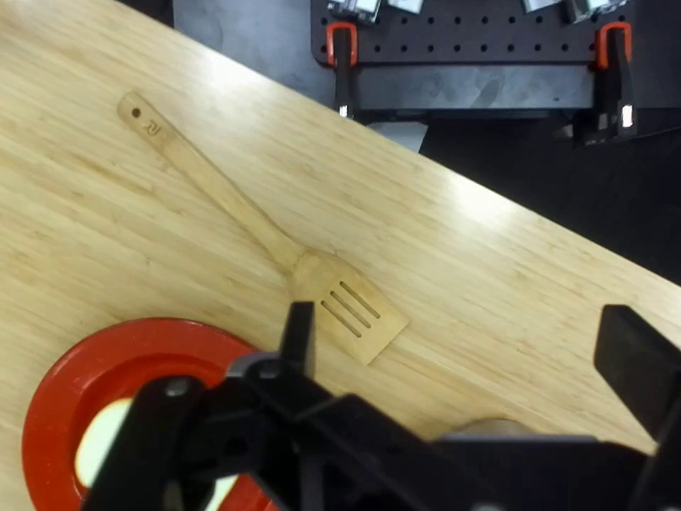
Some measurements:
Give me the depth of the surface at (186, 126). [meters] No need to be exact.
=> About 0.44m
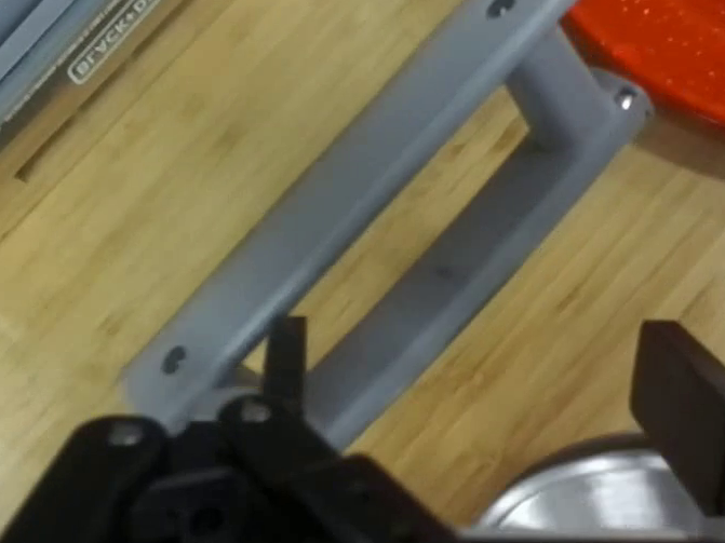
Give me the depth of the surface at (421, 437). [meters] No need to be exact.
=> About 0.29m
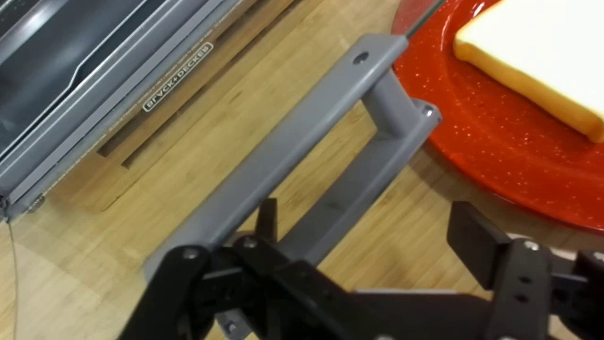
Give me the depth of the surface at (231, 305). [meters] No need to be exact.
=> About 0.12m
